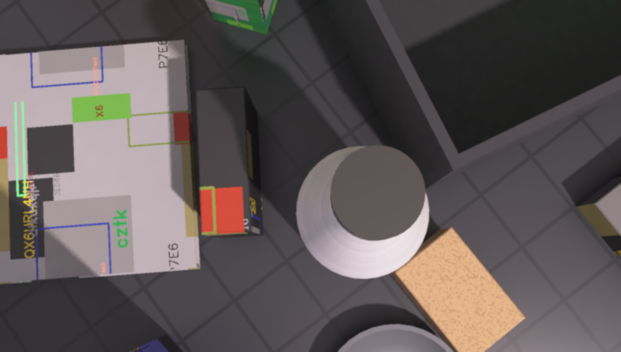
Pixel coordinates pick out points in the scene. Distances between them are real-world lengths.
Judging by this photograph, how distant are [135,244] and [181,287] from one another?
0.041 metres

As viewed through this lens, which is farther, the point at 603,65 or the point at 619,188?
the point at 603,65

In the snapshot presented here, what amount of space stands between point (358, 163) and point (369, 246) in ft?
0.197

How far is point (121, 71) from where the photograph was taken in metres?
0.448

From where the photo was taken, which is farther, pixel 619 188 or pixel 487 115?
pixel 487 115

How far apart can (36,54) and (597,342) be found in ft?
1.341

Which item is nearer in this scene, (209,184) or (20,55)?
(209,184)

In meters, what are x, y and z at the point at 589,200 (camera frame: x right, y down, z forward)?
(0.177, 0.016, 0.431)

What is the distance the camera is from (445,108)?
44.9 centimetres

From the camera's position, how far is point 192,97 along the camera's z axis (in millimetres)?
457

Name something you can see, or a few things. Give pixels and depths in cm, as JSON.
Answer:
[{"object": "box", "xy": [228, 163], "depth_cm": 37.8}]

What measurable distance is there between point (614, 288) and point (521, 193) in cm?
8.4

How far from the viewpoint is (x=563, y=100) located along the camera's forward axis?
0.447 meters

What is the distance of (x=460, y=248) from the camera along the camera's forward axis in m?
0.398

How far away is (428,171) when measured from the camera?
38.7cm

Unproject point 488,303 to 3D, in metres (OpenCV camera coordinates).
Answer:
(0.103, 0.074, 0.394)

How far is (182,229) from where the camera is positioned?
434 mm

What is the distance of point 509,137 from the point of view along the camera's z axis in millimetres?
328
